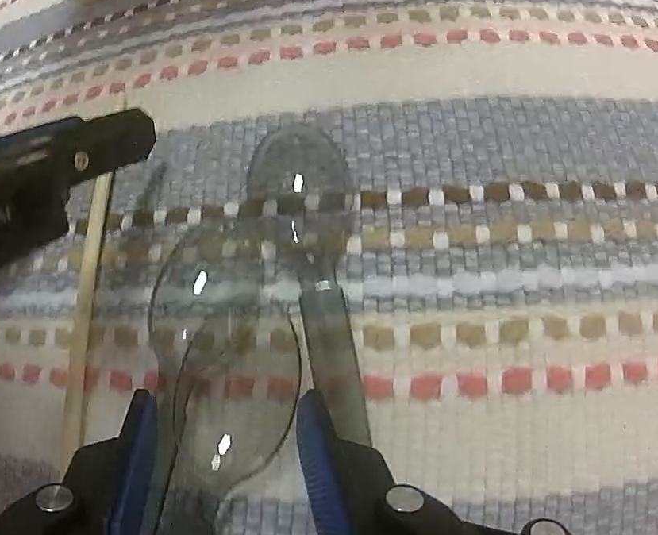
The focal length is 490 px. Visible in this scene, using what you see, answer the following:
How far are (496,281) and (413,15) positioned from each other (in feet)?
0.377

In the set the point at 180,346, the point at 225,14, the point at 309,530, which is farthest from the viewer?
the point at 225,14

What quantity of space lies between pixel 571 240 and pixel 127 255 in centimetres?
14.6

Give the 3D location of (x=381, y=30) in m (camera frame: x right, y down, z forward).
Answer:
(0.024, -0.094, 0.180)

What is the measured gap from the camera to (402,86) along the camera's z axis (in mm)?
167

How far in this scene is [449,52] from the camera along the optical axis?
170 millimetres

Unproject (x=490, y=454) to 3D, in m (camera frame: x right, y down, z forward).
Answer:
(0.045, 0.048, 0.120)

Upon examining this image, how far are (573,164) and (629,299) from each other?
1.85 inches

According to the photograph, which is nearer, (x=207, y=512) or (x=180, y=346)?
(x=207, y=512)

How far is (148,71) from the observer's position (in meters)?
0.193

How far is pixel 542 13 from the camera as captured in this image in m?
0.173

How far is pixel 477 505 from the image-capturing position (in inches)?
4.54

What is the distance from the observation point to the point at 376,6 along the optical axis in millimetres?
185

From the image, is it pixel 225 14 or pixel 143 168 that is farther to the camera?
pixel 225 14

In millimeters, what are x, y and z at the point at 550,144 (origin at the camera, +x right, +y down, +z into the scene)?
(76, -41, 151)

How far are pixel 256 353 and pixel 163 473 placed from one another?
46 millimetres

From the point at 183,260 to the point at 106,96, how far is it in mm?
97

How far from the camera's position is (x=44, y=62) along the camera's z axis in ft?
0.702

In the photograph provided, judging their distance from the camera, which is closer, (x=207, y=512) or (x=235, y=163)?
(x=207, y=512)

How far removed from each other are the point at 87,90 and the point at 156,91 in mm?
41

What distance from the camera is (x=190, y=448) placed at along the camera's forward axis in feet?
0.430

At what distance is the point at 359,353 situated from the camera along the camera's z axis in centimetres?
13.5

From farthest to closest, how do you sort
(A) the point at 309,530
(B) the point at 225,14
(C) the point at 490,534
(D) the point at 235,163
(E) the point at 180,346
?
(B) the point at 225,14, (D) the point at 235,163, (E) the point at 180,346, (A) the point at 309,530, (C) the point at 490,534
